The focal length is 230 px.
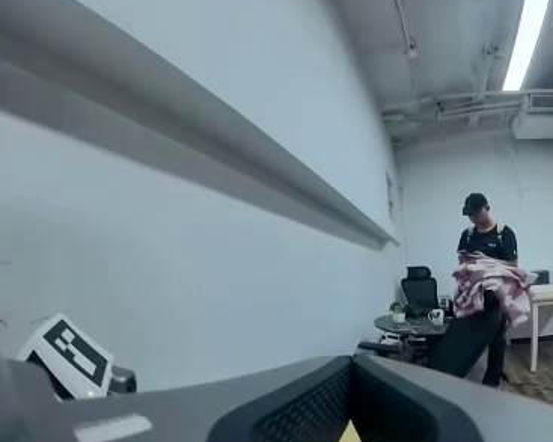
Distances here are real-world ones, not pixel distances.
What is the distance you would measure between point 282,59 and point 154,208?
0.658 metres

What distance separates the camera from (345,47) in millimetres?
1510

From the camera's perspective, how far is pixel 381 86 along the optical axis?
6.886ft

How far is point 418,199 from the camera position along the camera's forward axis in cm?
269.2

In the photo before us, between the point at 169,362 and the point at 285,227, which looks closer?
the point at 169,362

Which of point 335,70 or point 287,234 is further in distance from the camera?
point 335,70

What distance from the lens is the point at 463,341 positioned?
60.7 cm

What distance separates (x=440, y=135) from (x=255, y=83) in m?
3.164

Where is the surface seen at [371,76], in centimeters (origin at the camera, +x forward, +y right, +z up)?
(201.0, 86.5, 151.7)

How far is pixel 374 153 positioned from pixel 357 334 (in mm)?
1526

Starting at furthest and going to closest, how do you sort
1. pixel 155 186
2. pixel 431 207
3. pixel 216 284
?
pixel 431 207 → pixel 216 284 → pixel 155 186

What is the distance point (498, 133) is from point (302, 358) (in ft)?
11.827

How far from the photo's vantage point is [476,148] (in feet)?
7.385

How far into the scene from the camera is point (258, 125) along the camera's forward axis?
0.636 metres

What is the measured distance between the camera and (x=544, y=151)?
1.610 m

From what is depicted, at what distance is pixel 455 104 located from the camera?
6.806 ft

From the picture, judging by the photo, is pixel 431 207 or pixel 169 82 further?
pixel 431 207

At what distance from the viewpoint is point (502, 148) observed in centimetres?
201.4

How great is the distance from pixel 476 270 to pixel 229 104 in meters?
0.974

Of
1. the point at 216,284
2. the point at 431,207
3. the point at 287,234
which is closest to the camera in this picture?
the point at 216,284

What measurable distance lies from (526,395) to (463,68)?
316.6cm

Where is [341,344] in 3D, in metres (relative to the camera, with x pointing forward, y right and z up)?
(1.191, 0.348, -0.733)

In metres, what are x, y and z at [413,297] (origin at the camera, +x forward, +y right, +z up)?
(2.117, 1.489, -0.863)
